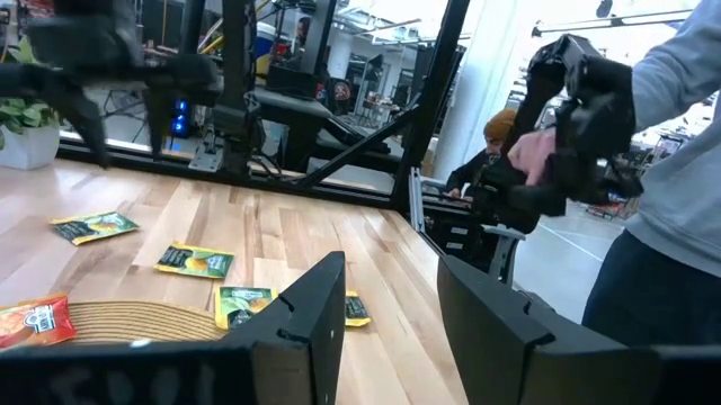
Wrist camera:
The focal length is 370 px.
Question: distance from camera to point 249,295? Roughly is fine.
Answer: 399 millimeters

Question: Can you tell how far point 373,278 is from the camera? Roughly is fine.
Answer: 528 millimeters

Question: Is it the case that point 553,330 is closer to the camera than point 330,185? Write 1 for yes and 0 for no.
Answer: 1

